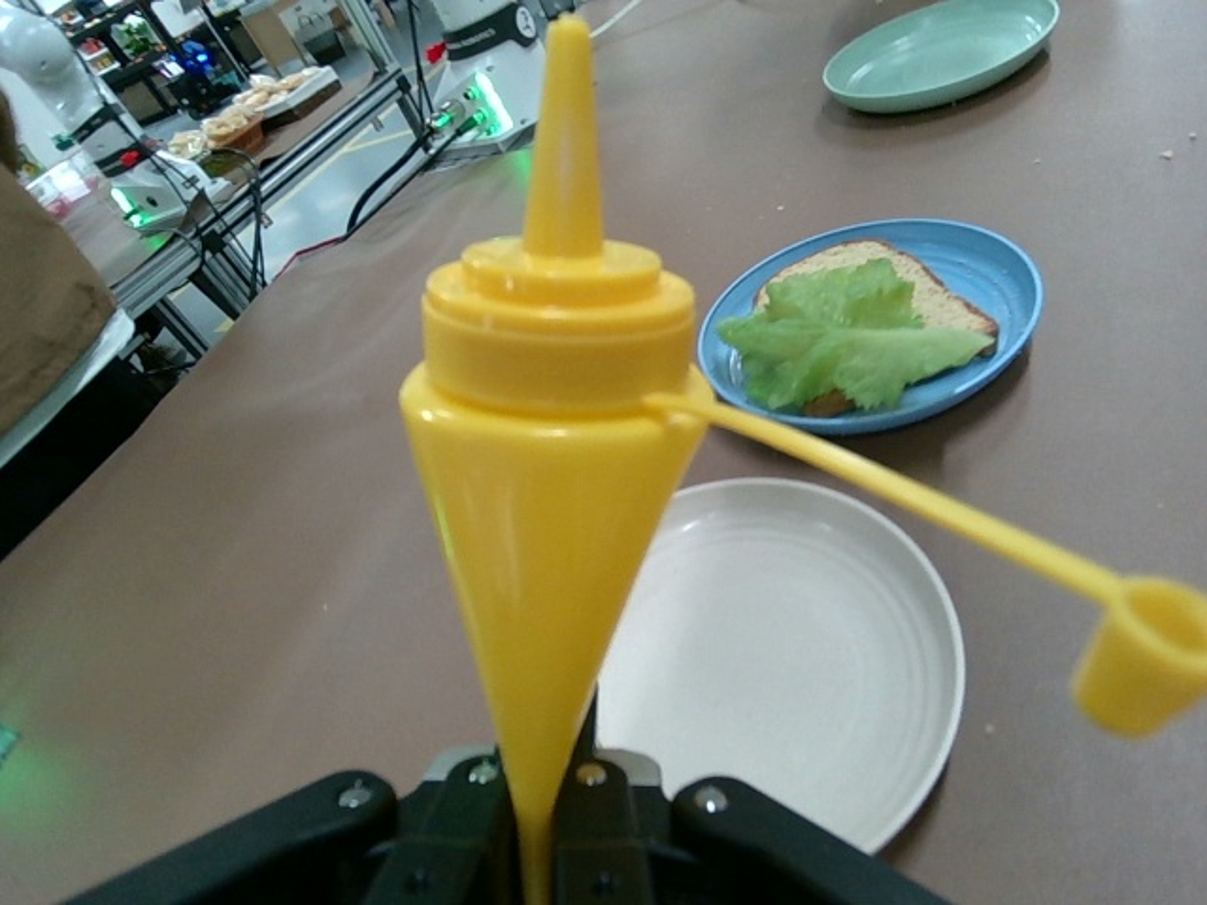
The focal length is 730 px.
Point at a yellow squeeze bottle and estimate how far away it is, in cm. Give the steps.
Pixel: (551, 472)
Opposite edges: (403, 411), (668, 499)
Span in the image = √((668 - 403)² + (499 - 411)²) = 279 px
Real span ≈ 3.9 cm
Depth = focal length · real span / span in the image = 730 · 3.9 / 279 = 10.2 cm
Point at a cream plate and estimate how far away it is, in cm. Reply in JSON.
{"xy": [785, 658], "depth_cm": 32.2}
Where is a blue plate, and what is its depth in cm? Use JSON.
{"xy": [977, 263], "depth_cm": 45.8}
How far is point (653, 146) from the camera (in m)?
0.812
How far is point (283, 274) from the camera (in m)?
0.984
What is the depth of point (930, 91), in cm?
62.0
